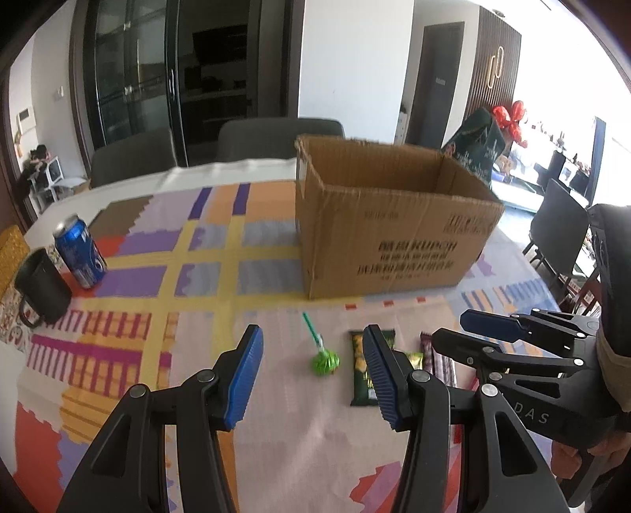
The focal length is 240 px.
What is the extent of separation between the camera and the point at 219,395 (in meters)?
0.069

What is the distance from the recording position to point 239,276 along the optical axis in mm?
311

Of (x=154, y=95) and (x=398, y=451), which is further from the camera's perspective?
(x=154, y=95)

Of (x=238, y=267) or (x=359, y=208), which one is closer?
(x=359, y=208)

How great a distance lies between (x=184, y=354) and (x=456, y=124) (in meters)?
2.883

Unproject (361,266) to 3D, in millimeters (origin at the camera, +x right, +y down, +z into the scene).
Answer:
(51, -1, 254)

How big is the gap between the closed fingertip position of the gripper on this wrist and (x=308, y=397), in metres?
0.118

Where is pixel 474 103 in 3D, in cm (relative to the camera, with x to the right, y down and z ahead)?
(165.6, -168.2, 163.3)

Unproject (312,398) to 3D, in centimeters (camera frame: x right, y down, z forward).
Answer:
(0.0, 12.4, 20.8)

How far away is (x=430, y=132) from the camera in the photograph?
2619mm

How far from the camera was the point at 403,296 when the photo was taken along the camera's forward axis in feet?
0.991

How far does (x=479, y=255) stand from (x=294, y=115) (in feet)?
4.118

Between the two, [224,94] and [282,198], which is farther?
[224,94]

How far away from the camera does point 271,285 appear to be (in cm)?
30.5

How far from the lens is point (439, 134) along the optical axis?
240.1cm

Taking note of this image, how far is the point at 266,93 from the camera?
1.204 meters

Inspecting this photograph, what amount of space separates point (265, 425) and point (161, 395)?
15.5 cm

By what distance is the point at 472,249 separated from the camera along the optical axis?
0.258 meters

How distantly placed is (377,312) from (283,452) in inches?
7.47

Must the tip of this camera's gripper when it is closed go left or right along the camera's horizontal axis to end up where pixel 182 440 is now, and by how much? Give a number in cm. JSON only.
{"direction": "left", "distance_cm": 3.5}

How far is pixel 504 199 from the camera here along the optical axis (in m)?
2.024

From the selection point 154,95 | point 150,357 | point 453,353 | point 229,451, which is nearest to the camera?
point 453,353

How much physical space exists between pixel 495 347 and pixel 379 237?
0.149 meters

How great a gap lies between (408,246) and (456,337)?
128 mm

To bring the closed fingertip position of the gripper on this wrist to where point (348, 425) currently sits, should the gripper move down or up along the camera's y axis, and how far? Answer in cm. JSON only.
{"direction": "down", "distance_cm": 11.2}

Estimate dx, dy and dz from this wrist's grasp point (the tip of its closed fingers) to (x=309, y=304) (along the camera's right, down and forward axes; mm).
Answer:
(-4, 8, 156)

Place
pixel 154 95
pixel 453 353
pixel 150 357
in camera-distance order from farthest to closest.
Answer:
pixel 154 95 > pixel 150 357 > pixel 453 353
